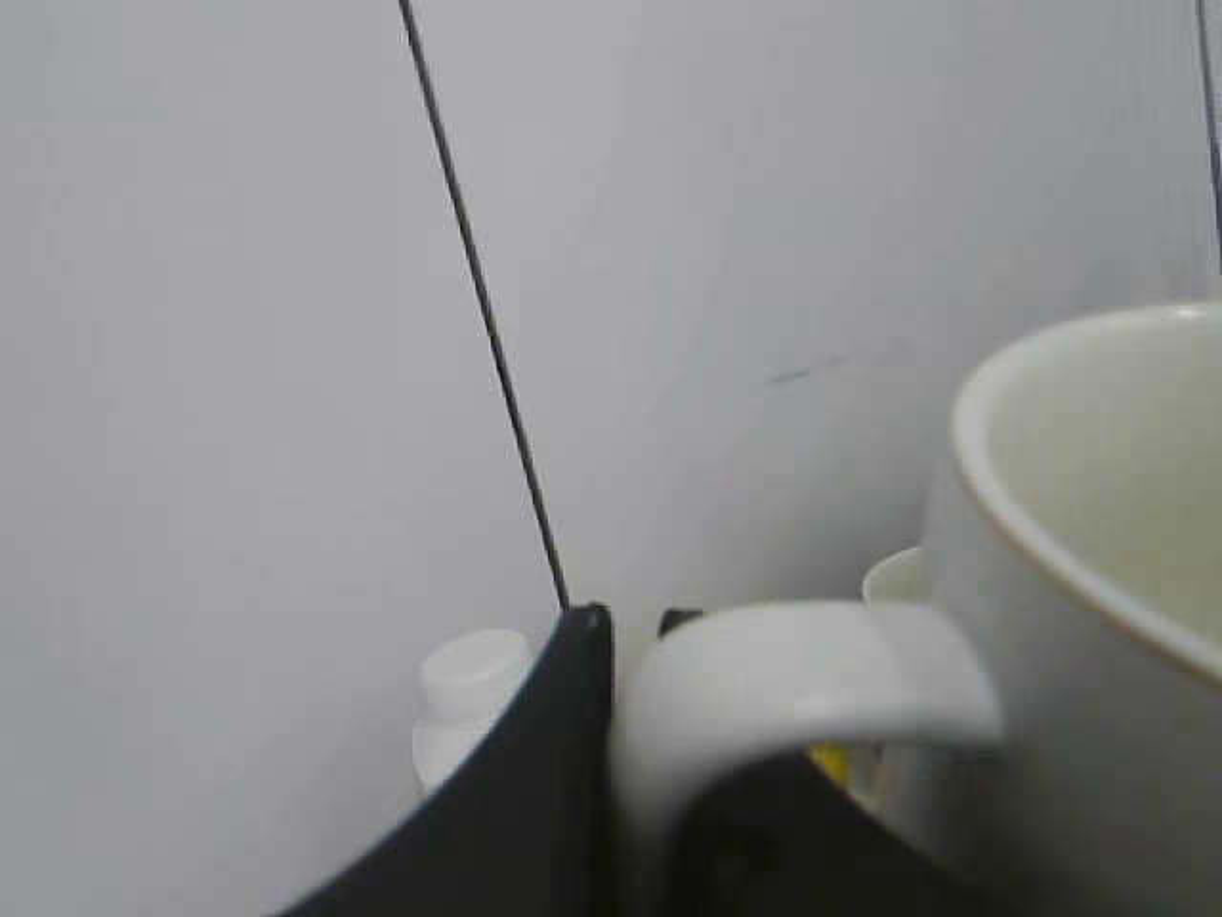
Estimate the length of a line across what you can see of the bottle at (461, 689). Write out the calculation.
Actual size ≈ 5.5 cm
Edge pixels: (414, 757), (504, 629)
Size in pixels = √((504 − 414)² + (757 − 629)²) = 156 px
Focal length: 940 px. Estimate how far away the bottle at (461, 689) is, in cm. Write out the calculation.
Depth = focal length × actual size ÷ size in pixels = 940 × 5.5 ÷ 156 = 33.1 cm
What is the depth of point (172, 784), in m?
0.39
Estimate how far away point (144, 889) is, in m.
0.39
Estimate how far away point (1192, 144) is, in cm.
50.6
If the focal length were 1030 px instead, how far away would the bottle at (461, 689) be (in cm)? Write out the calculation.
Depth = focal length × actual size ÷ size in pixels = 1030 × 5.5 ÷ 156 = 36.3 cm
